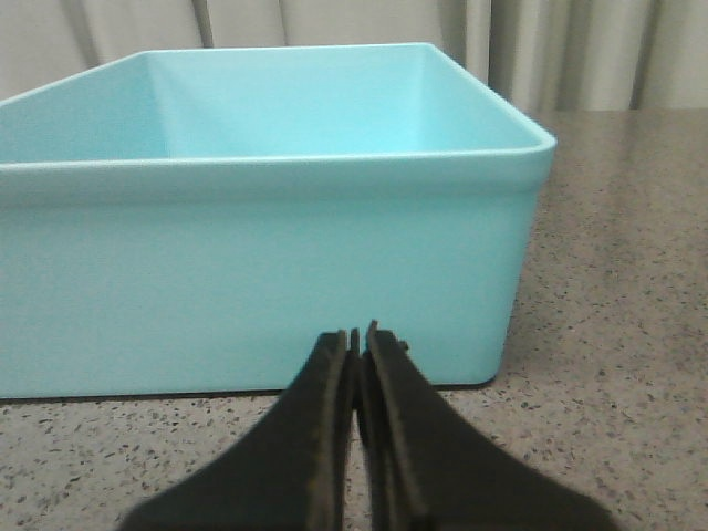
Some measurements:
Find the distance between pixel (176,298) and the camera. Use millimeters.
Approximately 194 millimeters.

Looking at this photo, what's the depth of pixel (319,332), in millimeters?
About 203 millimeters.

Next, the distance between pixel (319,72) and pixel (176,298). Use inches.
~12.1 inches

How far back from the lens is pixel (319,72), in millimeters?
Roughly 454 millimeters.

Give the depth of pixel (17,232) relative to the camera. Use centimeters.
Its depth is about 18.0 centimeters.

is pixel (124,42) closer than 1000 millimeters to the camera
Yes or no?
Yes

